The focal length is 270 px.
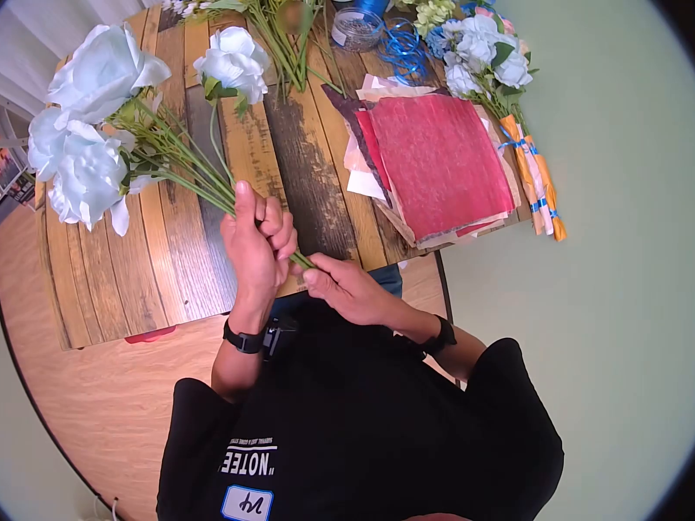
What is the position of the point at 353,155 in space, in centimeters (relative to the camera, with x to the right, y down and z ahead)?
(1.1, -16.8, 40.8)

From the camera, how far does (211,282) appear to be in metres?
0.371

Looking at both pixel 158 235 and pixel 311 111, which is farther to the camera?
pixel 311 111

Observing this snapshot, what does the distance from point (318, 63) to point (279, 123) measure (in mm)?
154

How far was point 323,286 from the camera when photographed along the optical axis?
1.048 feet

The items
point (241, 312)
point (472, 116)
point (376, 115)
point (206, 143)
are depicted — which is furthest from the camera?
point (472, 116)

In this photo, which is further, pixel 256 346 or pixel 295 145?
pixel 295 145

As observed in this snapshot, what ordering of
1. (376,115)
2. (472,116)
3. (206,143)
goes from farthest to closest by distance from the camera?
(472,116) → (376,115) → (206,143)

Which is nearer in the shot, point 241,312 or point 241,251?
point 241,251

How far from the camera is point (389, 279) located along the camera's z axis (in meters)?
0.631

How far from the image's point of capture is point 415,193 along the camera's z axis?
0.429 metres

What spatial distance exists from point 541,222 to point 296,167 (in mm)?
551

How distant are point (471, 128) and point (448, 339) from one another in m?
0.406

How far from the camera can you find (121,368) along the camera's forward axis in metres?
0.918

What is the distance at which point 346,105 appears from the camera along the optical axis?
1.331ft

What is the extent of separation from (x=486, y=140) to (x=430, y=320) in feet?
1.272

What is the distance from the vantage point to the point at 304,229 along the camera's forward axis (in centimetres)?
40.2

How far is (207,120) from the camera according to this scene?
36.0 centimetres

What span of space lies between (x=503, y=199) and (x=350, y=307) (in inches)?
15.46

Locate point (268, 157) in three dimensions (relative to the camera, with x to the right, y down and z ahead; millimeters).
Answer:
(-122, -161, 385)

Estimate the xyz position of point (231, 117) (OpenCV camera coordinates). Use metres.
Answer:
(-0.190, -0.240, 0.373)

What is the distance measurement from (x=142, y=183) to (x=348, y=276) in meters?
0.287

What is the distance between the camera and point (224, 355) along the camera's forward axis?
0.328 m
